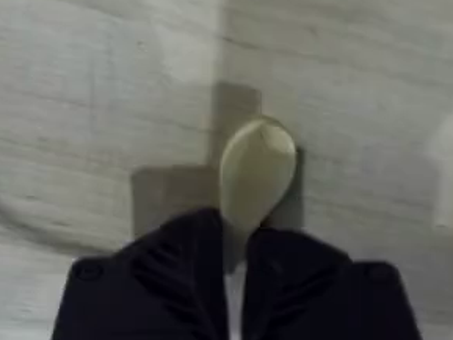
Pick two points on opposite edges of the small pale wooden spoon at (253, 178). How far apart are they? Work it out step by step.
Physical size ≈ 2.5 cm
Endpoints: (224, 151), (278, 201)
Size in pixels = √((278 - 224)² + (201 - 151)²) = 74 px
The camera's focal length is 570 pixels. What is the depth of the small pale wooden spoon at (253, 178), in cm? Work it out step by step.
Distance = focal length · physical size / size in pixels = 570 · 2.5 / 74 = 19.3 cm
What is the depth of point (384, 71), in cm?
18.4
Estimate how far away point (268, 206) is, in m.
0.192
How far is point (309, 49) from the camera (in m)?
0.180
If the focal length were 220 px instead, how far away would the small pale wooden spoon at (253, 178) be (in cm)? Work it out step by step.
Distance = focal length · physical size / size in pixels = 220 · 2.5 / 74 = 7.4 cm
